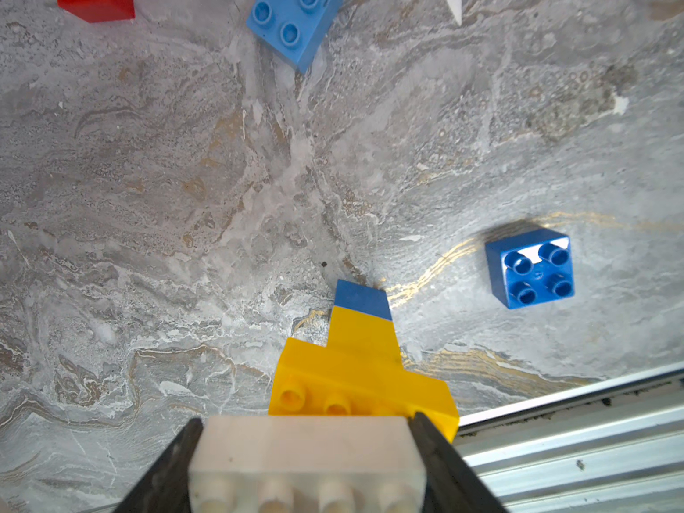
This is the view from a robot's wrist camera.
> Is the spot at [114, 268] less than 30 cm away from where the picture was taken? Reply YES or NO.
YES
> depth of the spot at [128, 188]
Roughly 18.3 cm
> Depth order question: does the spot at [502, 463] come after the spot at [430, 186] going away from the camera? Reply YES or NO.
YES
> Which one's further back, the spot at [90, 256] or the spot at [176, 105]?
The spot at [90, 256]
